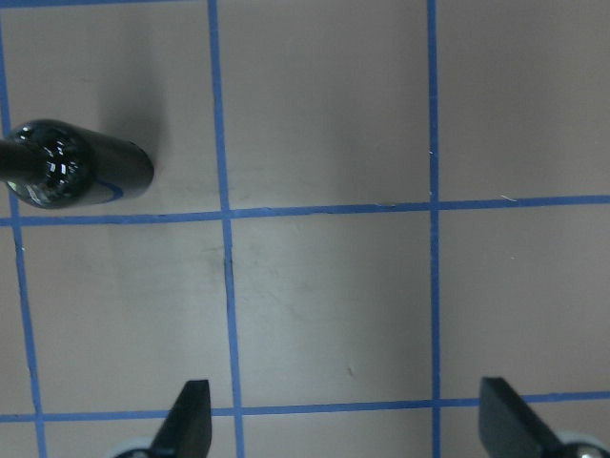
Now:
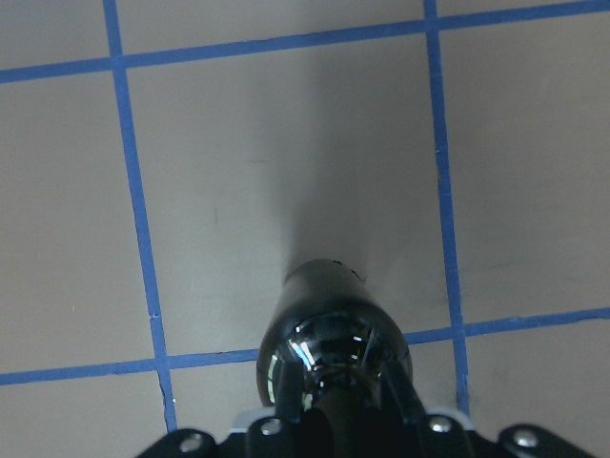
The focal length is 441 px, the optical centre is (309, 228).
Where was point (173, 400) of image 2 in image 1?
[23, 248]
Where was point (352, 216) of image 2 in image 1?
[153, 125]
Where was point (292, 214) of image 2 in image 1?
[111, 121]
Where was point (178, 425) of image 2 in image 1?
[25, 267]
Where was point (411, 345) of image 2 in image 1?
[192, 222]
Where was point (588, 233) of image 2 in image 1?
[318, 151]
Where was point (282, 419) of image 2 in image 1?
on the gripper
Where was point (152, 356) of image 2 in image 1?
[9, 215]
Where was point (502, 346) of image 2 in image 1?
[257, 227]
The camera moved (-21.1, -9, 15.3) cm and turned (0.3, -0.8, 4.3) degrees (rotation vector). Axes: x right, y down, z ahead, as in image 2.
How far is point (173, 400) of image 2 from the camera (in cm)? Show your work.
Same point in image 1: (23, 248)
Lens distortion: small
Without the rotation = (23, 248) rotated by (-0.3, 0.8, -4.3) degrees = (34, 271)
Parallax in x = 34 - 173 = -139 px
Pixels from centre = 34 - 309 = -275 px
Depth = (focal length * move right - pixels from centre * move ahead) / parallax = (441 * (-21.1) - (-275) * 15.3) / (-139) = (-9305.1 - (-4207.5)) / (-139) = -5097.6 / (-139) = 36.7 cm
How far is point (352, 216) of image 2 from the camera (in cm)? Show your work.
Same point in image 1: (153, 125)
Lens distortion: small
Without the rotation = (153, 125) rotated by (-0.3, 0.8, -4.3) degrees = (153, 140)
Parallax in x = 153 - 352 = -199 px
Pixels from centre = 153 - 309 = -156 px
Depth = (focal length * move right - pixels from centre * move ahead) / parallax = (441 * (-21.1) - (-156) * 15.3) / (-199) = (-9305.1 - (-2386.8)) / (-199) = -6918.3 / (-199) = 34.8 cm
